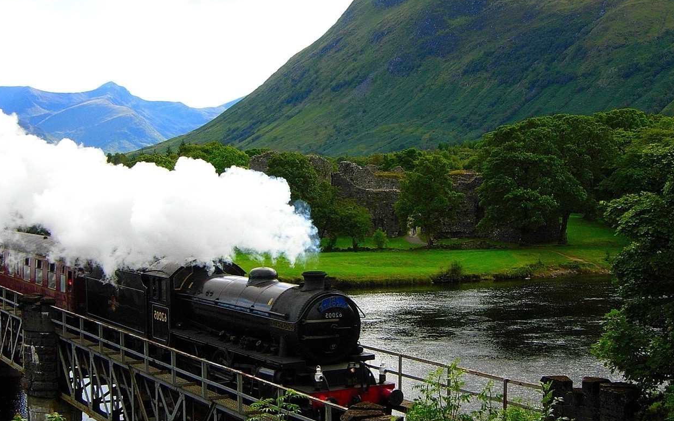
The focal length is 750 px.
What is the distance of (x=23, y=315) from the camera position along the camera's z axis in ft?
86.9

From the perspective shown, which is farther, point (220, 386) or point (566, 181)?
point (566, 181)

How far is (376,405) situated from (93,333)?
16.5 m

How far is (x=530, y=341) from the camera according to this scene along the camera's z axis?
39.9 metres

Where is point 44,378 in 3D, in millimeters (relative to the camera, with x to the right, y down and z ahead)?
(-10265, 5905, 25805)

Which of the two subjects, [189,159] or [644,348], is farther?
[189,159]

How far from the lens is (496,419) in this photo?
9360mm

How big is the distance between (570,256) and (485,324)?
29.9 metres

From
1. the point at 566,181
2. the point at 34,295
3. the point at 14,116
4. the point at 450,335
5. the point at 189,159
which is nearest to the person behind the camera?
the point at 189,159

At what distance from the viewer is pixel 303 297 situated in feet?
56.1

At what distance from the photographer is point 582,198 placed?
74.4m

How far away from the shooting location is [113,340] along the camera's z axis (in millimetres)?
25150

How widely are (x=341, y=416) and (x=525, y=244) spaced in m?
66.3

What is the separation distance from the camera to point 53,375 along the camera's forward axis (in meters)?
26.0

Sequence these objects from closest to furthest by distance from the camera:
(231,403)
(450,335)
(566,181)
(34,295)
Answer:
(231,403) < (34,295) < (450,335) < (566,181)

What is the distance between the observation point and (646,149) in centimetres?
2041

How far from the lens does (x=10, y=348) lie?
31269 mm

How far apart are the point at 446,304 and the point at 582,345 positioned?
14.5 m

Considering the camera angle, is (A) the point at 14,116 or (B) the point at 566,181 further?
(B) the point at 566,181

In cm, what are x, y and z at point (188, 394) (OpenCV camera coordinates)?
(-369, 458, 1836)

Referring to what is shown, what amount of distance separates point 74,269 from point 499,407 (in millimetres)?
15038

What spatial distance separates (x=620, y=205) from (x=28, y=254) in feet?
74.8

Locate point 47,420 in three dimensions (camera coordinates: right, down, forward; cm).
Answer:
(-555, 404, 1408)
